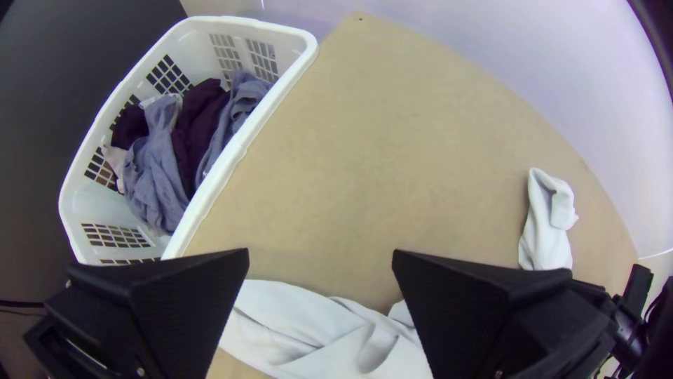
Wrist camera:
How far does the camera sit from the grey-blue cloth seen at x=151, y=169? 33.8 centimetres.
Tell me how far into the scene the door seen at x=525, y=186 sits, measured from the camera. Door not visible.
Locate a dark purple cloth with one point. x=189, y=134
